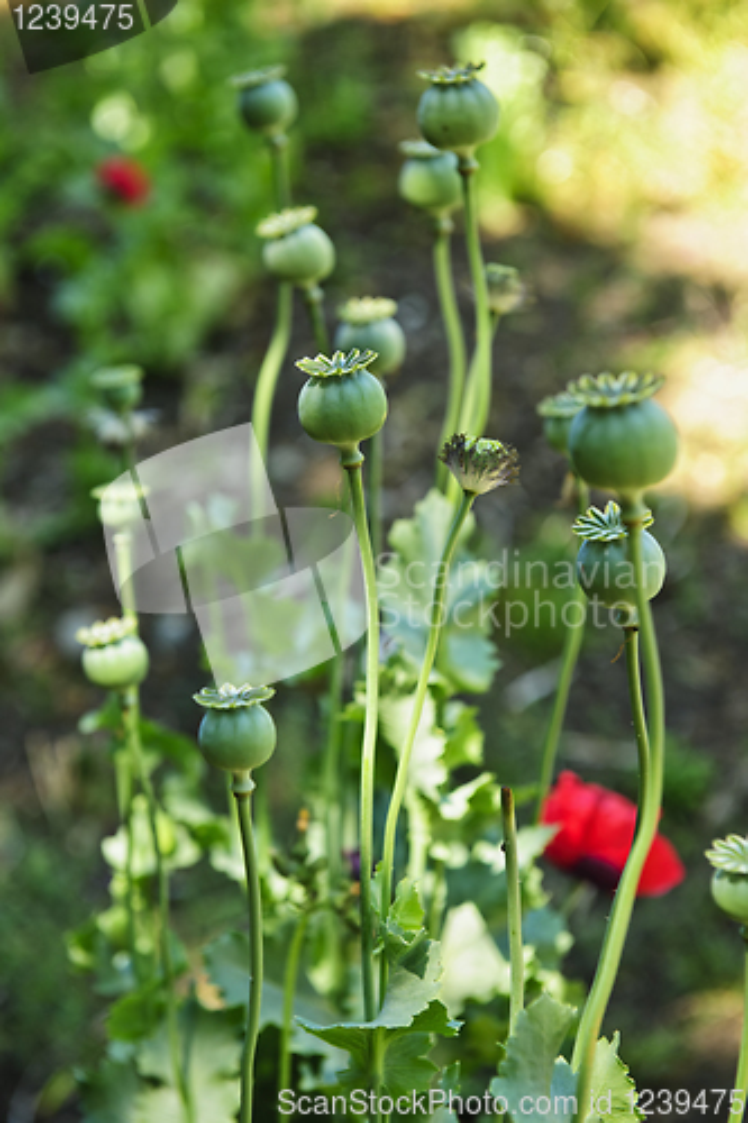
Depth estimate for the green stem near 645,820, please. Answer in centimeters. Approximately 68.9 cm.
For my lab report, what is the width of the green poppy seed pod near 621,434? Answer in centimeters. Maybe 4.6 cm.
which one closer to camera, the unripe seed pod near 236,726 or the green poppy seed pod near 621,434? I'd say the green poppy seed pod.
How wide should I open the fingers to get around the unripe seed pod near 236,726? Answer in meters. 0.034 m
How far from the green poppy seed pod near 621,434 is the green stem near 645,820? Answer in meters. Straight line: 0.157 m.
